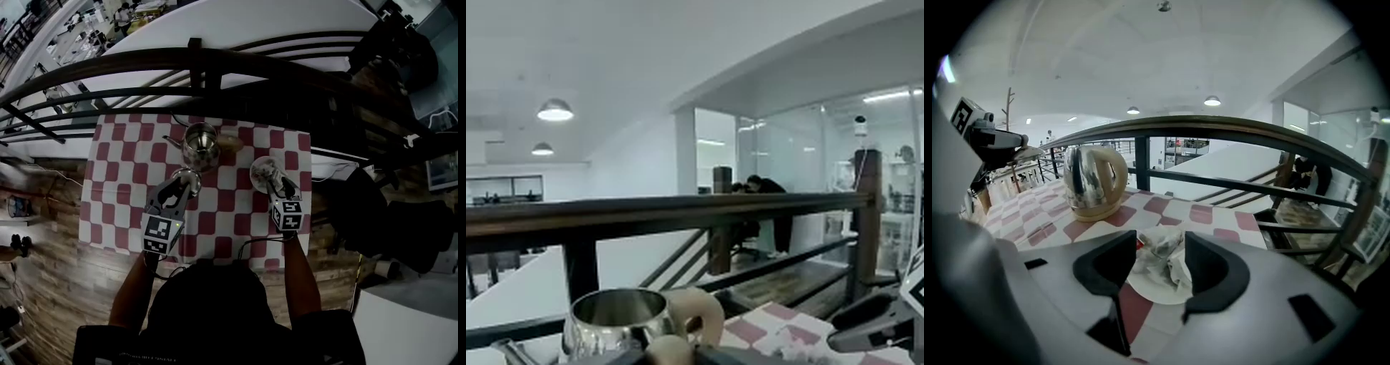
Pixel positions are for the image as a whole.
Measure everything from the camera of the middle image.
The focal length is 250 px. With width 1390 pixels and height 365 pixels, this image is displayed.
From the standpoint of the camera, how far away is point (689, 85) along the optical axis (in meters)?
2.712

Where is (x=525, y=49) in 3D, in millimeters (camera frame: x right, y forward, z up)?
(-2396, 3103, 2050)

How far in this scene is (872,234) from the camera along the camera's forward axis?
137.7cm

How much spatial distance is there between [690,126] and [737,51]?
148.3cm

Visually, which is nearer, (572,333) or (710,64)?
(572,333)

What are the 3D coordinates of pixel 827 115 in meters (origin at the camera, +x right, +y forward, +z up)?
(1.961, 3.629, 1.029)

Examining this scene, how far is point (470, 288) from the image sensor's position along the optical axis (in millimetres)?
4195

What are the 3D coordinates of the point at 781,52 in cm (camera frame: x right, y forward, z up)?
(71.5, 198.6, 106.6)

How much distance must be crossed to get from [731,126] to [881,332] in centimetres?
438.1

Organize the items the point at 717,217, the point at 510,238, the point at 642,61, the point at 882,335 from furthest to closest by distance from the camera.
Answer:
the point at 642,61
the point at 717,217
the point at 510,238
the point at 882,335

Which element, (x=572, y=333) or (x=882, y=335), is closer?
(x=572, y=333)

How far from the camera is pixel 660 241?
219.9 cm

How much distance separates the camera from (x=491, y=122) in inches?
177.59

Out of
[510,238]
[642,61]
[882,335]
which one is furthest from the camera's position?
[642,61]

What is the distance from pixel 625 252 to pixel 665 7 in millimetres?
2912

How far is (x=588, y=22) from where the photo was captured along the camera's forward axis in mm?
2991

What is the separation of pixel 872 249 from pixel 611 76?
4264 mm

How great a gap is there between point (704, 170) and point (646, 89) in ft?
5.064

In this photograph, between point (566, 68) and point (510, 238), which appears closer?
point (510, 238)

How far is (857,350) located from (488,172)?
6.859 metres

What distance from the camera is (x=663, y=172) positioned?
357.9 cm

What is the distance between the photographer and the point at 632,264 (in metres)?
2.021

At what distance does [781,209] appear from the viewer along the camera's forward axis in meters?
0.783
